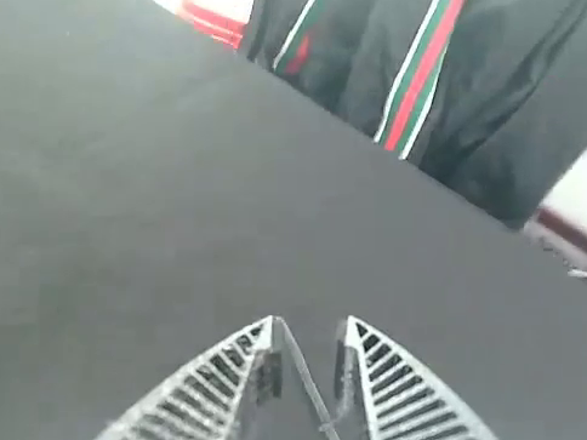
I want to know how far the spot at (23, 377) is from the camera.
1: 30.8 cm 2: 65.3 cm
1: 30.8 cm
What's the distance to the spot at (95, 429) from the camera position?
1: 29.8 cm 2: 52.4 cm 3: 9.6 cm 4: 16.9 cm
1: 29.8 cm
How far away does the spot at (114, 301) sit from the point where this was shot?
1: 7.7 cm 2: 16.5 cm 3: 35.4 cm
3: 35.4 cm
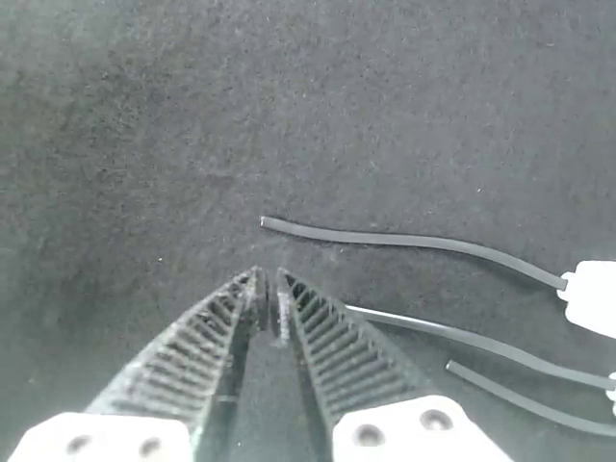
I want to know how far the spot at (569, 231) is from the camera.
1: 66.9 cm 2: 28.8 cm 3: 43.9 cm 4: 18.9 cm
4: 18.9 cm
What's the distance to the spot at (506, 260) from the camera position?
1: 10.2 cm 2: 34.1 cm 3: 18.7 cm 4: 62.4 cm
3: 18.7 cm
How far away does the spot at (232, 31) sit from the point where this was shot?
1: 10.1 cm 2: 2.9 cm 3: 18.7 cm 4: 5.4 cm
3: 18.7 cm
